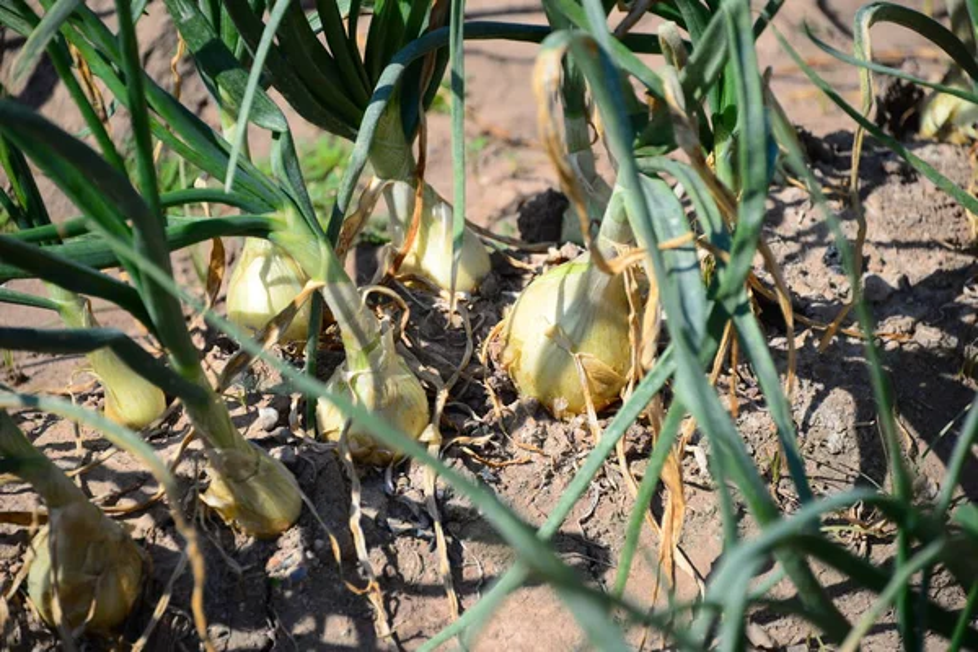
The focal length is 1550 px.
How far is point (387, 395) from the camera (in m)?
0.754
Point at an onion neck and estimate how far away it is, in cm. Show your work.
Pixel: (333, 289)
Endpoints: (287, 215), (367, 367)
Size in pixels = sqrt((367 - 287)^2 + (367 - 215)^2) = 172 px
Actual size: about 8.1 cm
Distance from the camera = focal length * actual size / size in pixels = 1550 * 8.1 / 172 = 73.0 cm
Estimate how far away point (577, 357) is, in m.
0.769
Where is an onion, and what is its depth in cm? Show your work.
Pixel: (568, 333)
Endpoints: (555, 414), (585, 253)
Size in pixels = sqrt((585 - 555)^2 + (414 - 253)^2) = 164 px
Actual size: about 8.2 cm
Distance from the camera = focal length * actual size / size in pixels = 1550 * 8.2 / 164 = 77.5 cm
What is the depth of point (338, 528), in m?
0.749
